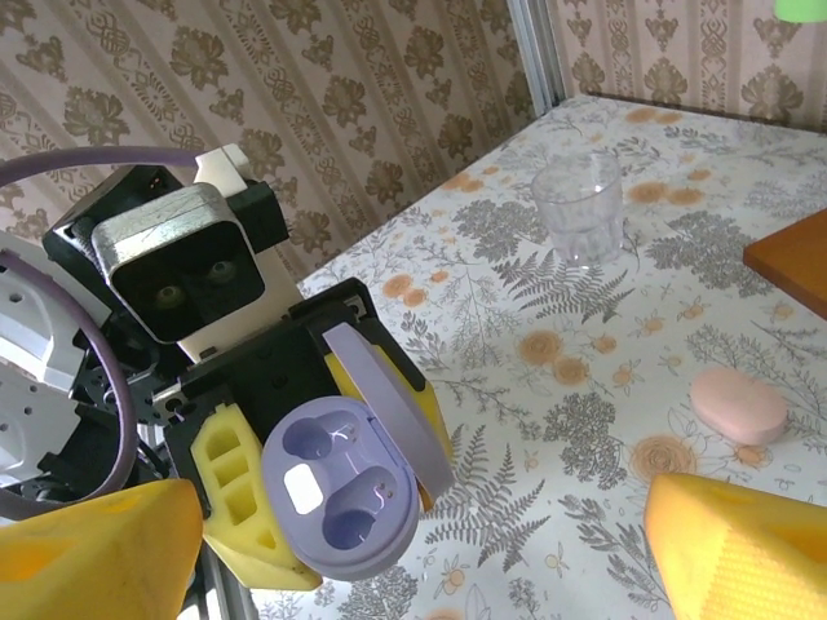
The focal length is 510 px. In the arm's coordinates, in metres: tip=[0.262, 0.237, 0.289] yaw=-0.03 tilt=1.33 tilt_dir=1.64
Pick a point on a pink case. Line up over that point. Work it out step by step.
Pink case: at (738, 403)
Where the gripper would land: below the picture
Error right in the picture ≈ 0.135 m
Error up in the picture ≈ 0.165 m
Picture right, in the arm's axes = (cos(yaw), sin(yaw)) = (cos(-0.03), sin(-0.03)) = (1.000, -0.030)
Picture up, in the arm's axes = (-sin(yaw), cos(yaw)) = (0.030, 1.000)
Move = error right × picture right + error up × picture up = 0.135 × (1.000, -0.030) + 0.165 × (0.030, 1.000) = (0.140, 0.161) m
Target = tip + move = (0.262, 0.237) + (0.140, 0.161) = (0.402, 0.398) m
Distance to move = √(0.140² + 0.161²) = 0.213 m
Already lined up (within 0.02 m)? 0.213 ≥ 0.02, so no
